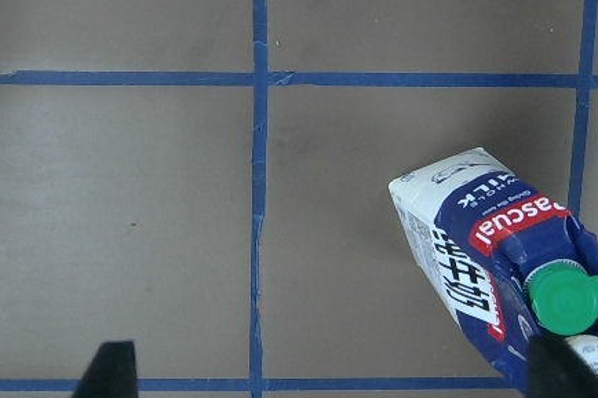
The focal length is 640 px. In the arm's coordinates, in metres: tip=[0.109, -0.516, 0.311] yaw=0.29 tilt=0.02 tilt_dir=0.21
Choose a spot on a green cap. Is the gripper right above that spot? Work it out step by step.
Green cap: at (569, 299)
Where the gripper would land: (289, 160)
Offset right in the image ≈ 0.121 m
Offset up in the image ≈ -0.037 m
Image right, in the arm's axes = (cos(yaw), sin(yaw)) = (cos(0.29), sin(0.29)) = (0.958, 0.286)
Image up, in the arm's axes = (-sin(yaw), cos(yaw)) = (-0.286, 0.958)
Move = offset right × image right + offset up × image up = 0.121 × (0.958, 0.286) + (-0.037) × (-0.286, 0.958) = (0.127, -0.001) m
New position = tip + move = (0.109, -0.516) + (0.127, -0.001) = (0.236, -0.517) m
Length of the move = √(0.127² + (-0.001)²) = 0.127 m
Lined up (within 0.02 m)? 0.127 ≥ 0.02, so no
